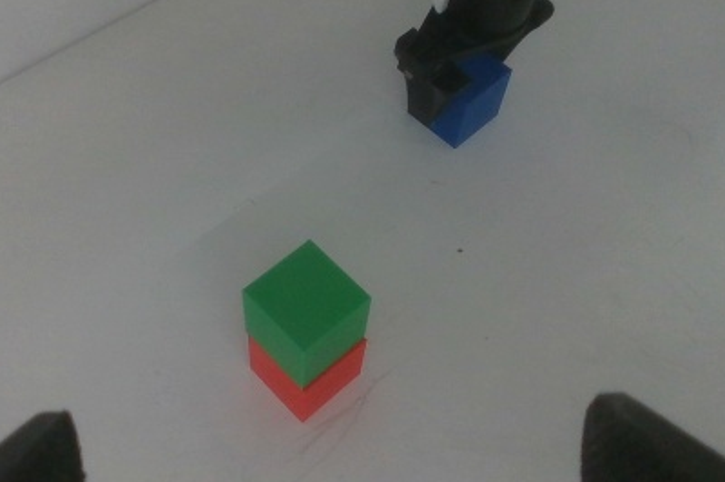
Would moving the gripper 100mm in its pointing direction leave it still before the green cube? yes
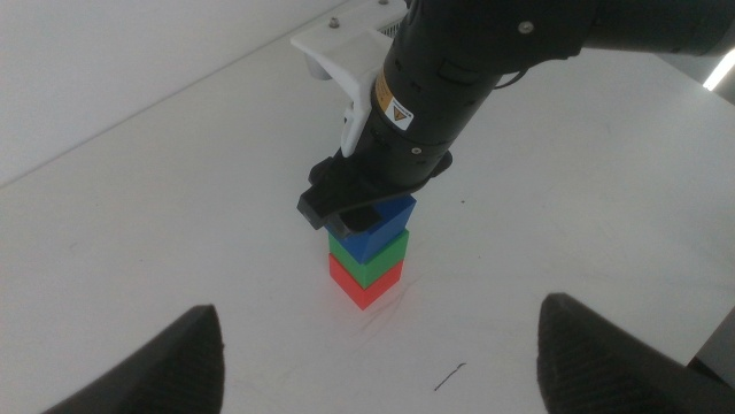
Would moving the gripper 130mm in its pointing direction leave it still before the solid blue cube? yes
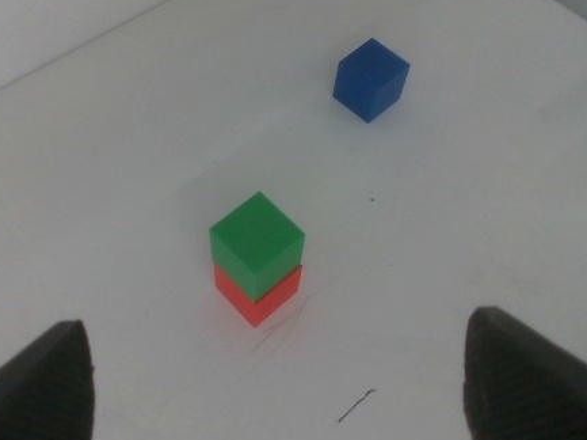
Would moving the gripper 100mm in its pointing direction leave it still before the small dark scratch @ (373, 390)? yes
